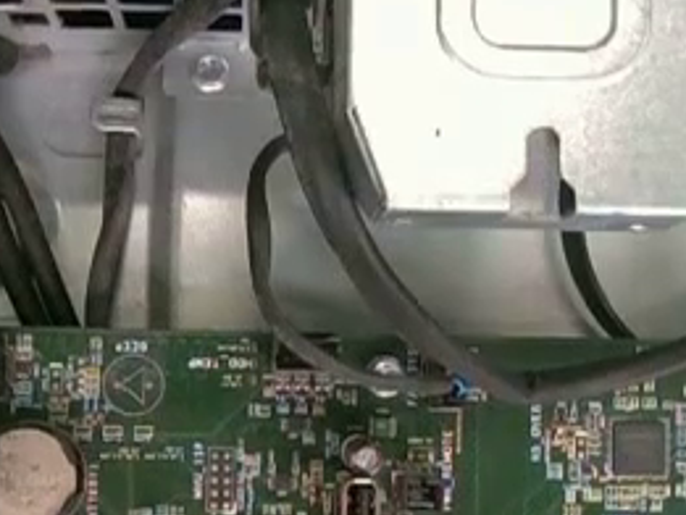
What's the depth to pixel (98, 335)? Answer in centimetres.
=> About 20.6 cm.
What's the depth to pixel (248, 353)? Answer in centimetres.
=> About 20.9 cm.
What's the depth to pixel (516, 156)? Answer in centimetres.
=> About 13.4 cm.
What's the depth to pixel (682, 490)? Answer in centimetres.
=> About 21.3 cm.
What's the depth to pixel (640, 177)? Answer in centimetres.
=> About 13.5 cm.
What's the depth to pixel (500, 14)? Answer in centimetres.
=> About 13.6 cm.
